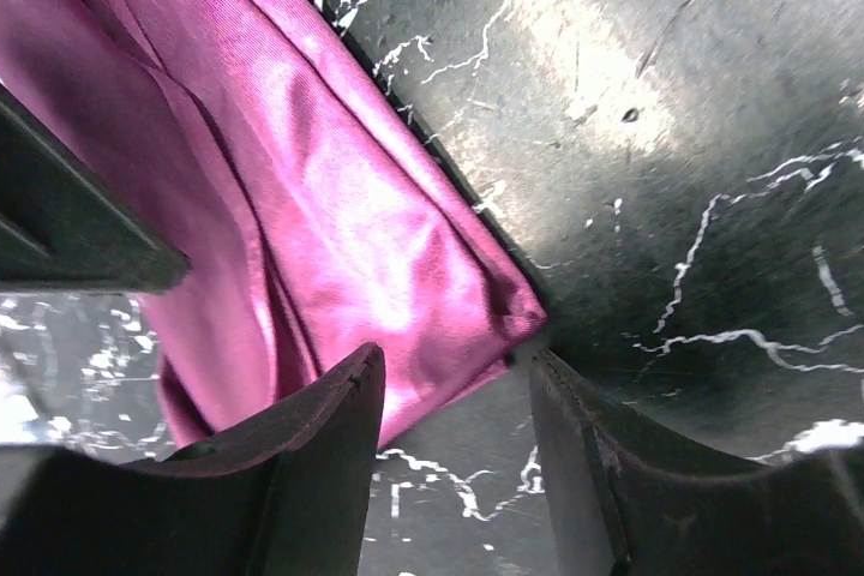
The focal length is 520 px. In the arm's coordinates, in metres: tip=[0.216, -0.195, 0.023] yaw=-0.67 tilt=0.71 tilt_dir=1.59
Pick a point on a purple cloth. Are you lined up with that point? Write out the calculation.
Purple cloth: at (210, 99)
Where the gripper would land if it went straight down: (465, 347)
Offset right in the image ≈ -0.097 m
Offset up in the image ≈ 0.069 m
Image right, in the arm's axes = (cos(yaw), sin(yaw)) = (cos(-0.67), sin(-0.67)) = (0.784, -0.621)
Image up, in the arm's axes = (-sin(yaw), cos(yaw)) = (0.621, 0.784)
Move = offset right · image right + offset up · image up = -0.097 · (0.784, -0.621) + 0.069 · (0.621, 0.784) = (-0.033, 0.114) m
Target = tip + move = (0.216, -0.195) + (-0.033, 0.114) = (0.183, -0.081) m
Distance to move = √((-0.033)² + 0.114²) = 0.119 m
Lined up (within 0.02 m)? 0.119 ≥ 0.02, so no
